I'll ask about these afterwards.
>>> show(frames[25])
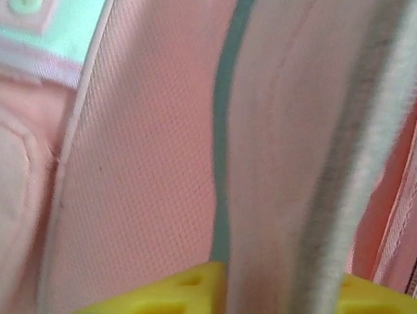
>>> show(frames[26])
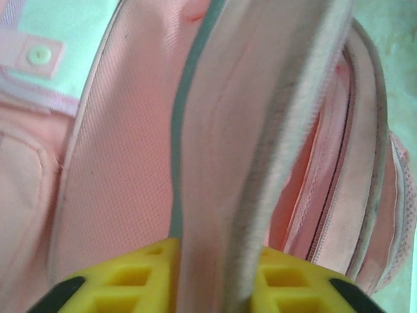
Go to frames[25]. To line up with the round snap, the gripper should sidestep left.
